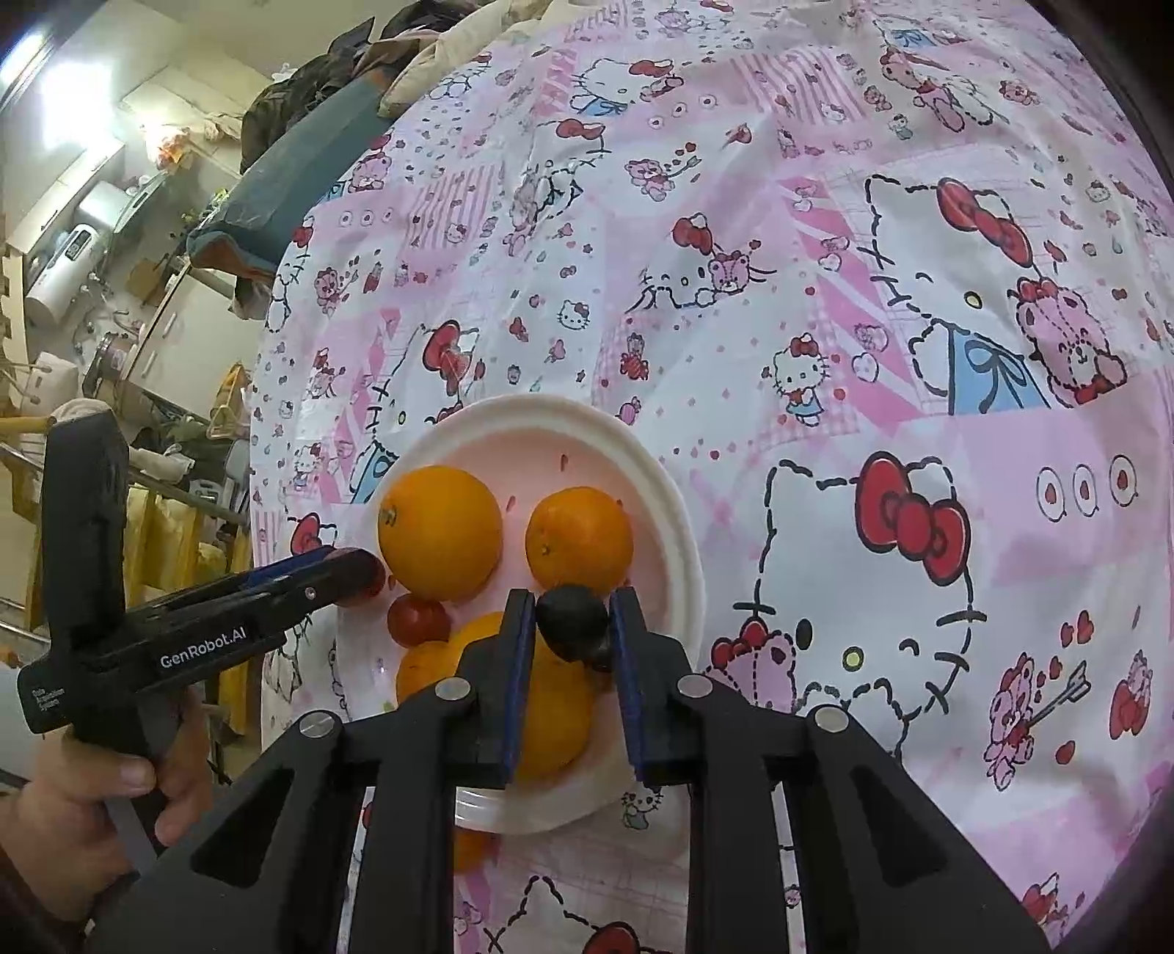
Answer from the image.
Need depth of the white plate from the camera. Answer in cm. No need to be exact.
21 centimeters
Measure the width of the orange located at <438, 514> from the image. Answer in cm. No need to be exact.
6 centimeters
